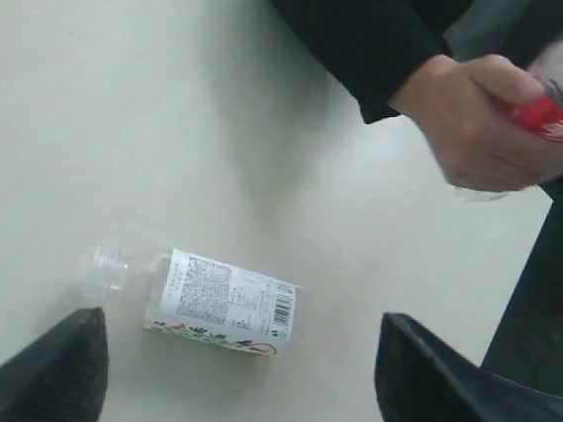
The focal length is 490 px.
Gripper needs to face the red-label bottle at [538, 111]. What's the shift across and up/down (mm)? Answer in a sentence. You point straight at the red-label bottle at [538, 111] after moving 171 mm right and 28 mm up.
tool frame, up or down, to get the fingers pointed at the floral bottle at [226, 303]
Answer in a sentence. In gripper coordinates, pointing straight at the floral bottle at [226, 303] requires the gripper to move down.
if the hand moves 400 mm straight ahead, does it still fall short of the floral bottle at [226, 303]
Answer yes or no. no
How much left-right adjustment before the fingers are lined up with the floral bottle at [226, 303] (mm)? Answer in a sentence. To be in line with the floral bottle at [226, 303], the fingertips should slide 14 mm left.
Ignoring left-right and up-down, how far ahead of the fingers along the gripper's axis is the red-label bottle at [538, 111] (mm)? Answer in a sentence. Along the gripper's pointing direction, the red-label bottle at [538, 111] lies ahead of the fingertips by 191 mm.
